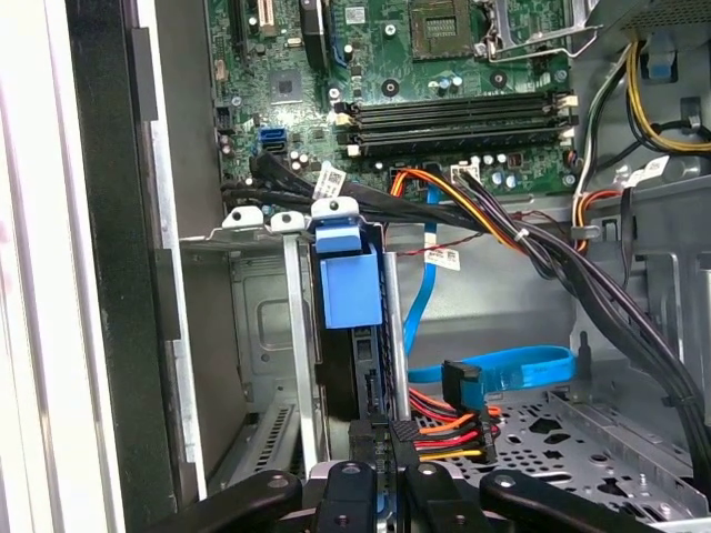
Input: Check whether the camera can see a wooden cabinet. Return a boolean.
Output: false
Input: Please compute the straight-line distance between point (212,27) and the drive cage at (261,322). Give it in cm. A rough figure will do. Reply in plain English. If something is missing from the image, reply n/a.
Output: 21cm
